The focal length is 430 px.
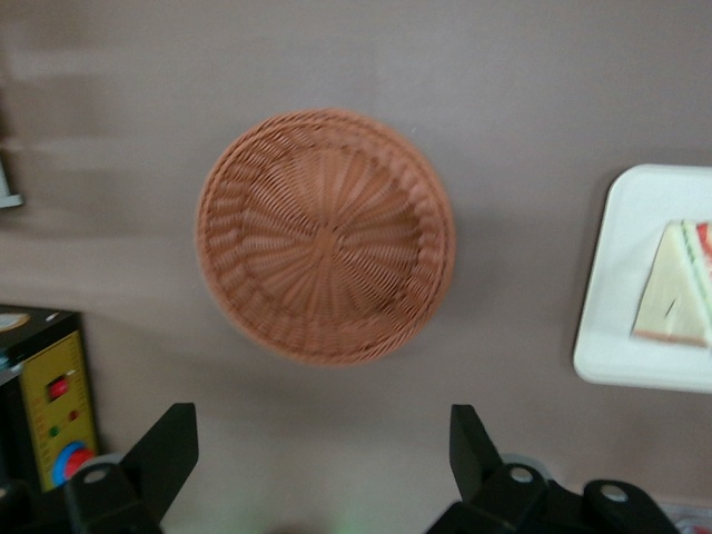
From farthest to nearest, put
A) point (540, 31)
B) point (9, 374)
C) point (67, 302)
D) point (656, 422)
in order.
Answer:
point (67, 302), point (656, 422), point (9, 374), point (540, 31)

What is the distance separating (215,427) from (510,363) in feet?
1.416

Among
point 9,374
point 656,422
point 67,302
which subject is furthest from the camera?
point 67,302

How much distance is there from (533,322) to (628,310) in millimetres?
110

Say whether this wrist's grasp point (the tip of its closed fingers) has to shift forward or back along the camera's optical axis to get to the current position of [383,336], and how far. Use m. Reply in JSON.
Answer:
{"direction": "forward", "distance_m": 0.352}

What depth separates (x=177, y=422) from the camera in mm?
133

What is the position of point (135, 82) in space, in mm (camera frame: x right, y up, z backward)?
(-263, 223, -504)

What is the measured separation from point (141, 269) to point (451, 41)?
472mm

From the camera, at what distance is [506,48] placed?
45.2cm

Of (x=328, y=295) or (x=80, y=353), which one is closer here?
(x=328, y=295)

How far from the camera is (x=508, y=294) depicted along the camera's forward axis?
1.740ft

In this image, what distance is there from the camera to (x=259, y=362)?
0.596 meters

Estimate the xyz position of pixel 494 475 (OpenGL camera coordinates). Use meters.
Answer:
(0.034, -0.050, -0.106)

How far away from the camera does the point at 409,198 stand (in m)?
0.491

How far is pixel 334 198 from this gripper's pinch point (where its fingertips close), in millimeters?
372

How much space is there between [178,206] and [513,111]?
413mm

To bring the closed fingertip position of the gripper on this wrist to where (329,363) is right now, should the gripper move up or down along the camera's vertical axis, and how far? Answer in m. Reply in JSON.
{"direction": "down", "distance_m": 0.057}

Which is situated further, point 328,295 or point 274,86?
point 328,295

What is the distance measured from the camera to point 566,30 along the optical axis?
0.442 metres

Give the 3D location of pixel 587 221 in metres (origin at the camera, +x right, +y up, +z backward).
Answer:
(0.264, 0.059, -0.495)

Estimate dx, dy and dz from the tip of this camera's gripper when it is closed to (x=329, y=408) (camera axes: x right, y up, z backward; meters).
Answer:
(-0.029, -0.139, -0.443)

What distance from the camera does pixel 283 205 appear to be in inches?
20.39

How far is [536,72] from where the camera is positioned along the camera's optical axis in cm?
45.6

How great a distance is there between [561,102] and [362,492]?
1.915 ft

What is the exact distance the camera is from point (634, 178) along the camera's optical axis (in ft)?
1.555

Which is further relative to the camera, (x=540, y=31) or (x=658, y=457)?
(x=658, y=457)

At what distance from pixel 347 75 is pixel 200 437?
54.5 cm
